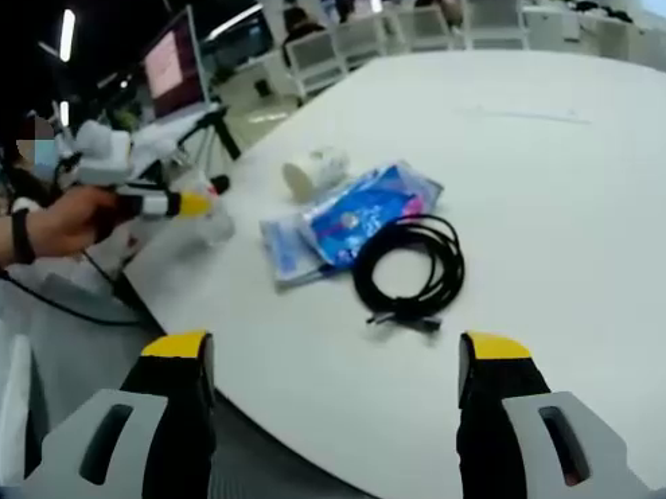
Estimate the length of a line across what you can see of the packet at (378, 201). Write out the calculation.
True size ≈ 14.8 cm
Edge pixels: (312, 247), (418, 174)
Size in pixels = √((418 − 312)² + (247 − 174)²) = 129 px
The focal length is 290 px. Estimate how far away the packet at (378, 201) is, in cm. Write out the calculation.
Distance from the camera = focal length × true size ÷ size in pixels = 290 × 14.8 ÷ 129 = 33.3 cm
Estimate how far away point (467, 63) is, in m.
0.721
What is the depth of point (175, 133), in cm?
51.6
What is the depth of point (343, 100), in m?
0.760
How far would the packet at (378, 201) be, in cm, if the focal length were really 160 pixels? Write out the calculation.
Distance from the camera = focal length × true size ÷ size in pixels = 160 × 14.8 ÷ 129 = 18.4 cm
